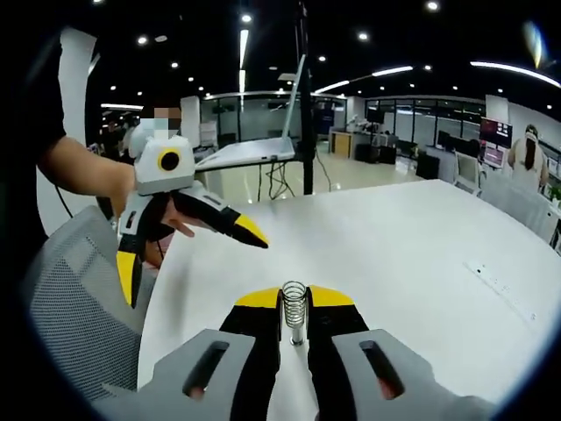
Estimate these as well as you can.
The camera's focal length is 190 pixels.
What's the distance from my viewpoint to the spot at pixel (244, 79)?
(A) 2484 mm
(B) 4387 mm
(B)
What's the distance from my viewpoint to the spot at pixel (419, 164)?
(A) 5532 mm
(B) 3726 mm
(B)
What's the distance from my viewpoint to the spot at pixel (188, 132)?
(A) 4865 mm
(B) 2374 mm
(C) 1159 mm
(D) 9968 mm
(A)
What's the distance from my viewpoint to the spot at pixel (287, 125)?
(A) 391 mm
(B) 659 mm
(A)
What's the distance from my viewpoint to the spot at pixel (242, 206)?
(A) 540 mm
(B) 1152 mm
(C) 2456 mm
(A)
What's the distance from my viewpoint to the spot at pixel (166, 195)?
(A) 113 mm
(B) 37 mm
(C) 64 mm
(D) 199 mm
(D)
